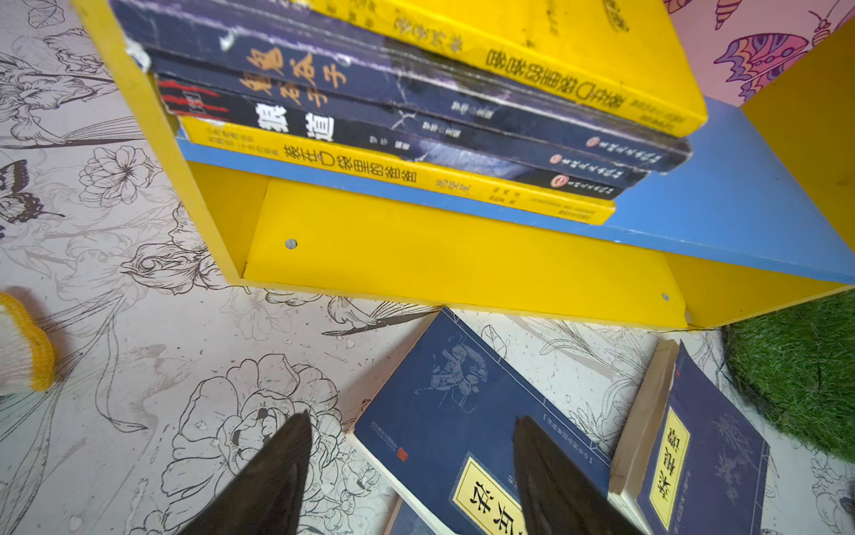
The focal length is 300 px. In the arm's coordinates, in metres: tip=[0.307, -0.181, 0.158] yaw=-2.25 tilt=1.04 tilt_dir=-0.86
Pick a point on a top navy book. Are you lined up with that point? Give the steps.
Top navy book: at (262, 38)
Where the gripper would land if it went straight down: (359, 445)
Offset right in the image ≈ -0.059 m
Offset up in the image ≈ 0.090 m
Image right, in the arm's axes = (cos(yaw), sin(yaw)) = (cos(-2.25), sin(-2.25)) = (-0.628, -0.778)
Image up, in the arm's axes = (-sin(yaw), cos(yaw)) = (0.778, -0.628)
Move = offset right × image right + offset up × image up = -0.059 × (-0.628, -0.778) + 0.090 × (0.778, -0.628) = (0.107, -0.011) m
Goal = tip + move = (0.307, -0.181) + (0.107, -0.011) = (0.414, -0.192) m
Distance to move = √(0.107² + (-0.011)²) = 0.108 m
Lined up (within 0.02 m)? 0.108 ≥ 0.02, so no
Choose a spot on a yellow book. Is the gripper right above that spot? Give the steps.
Yellow book: at (283, 147)
Where the gripper would land if it went straight down: (359, 445)
Offset right in the image ≈ -0.059 m
Offset up in the image ≈ 0.097 m
Image right, in the arm's axes = (cos(yaw), sin(yaw)) = (cos(-2.25), sin(-2.25)) = (-0.628, -0.778)
Image up, in the arm's axes = (-sin(yaw), cos(yaw)) = (0.778, -0.628)
Move = offset right × image right + offset up × image up = -0.059 × (-0.628, -0.778) + 0.097 × (0.778, -0.628) = (0.113, -0.015) m
Goal = tip + move = (0.307, -0.181) + (0.113, -0.015) = (0.420, -0.196) m
Distance to move = √(0.113² + (-0.015)²) = 0.114 m
Lined up (within 0.02 m)? 0.114 ≥ 0.02, so no
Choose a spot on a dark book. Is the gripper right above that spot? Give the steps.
Dark book: at (200, 101)
Where the gripper would land if it went straight down: (359, 445)
Offset right in the image ≈ -0.084 m
Offset up in the image ≈ 0.095 m
Image right, in the arm's axes = (cos(yaw), sin(yaw)) = (cos(-2.25), sin(-2.25)) = (-0.628, -0.778)
Image up, in the arm's axes = (-sin(yaw), cos(yaw)) = (0.778, -0.628)
Move = offset right × image right + offset up × image up = -0.084 × (-0.628, -0.778) + 0.095 × (0.778, -0.628) = (0.127, 0.006) m
Goal = tip + move = (0.307, -0.181) + (0.127, 0.006) = (0.434, -0.175) m
Distance to move = √(0.127² + 0.006²) = 0.127 m
Lined up (within 0.02 m)? 0.127 ≥ 0.02, so no
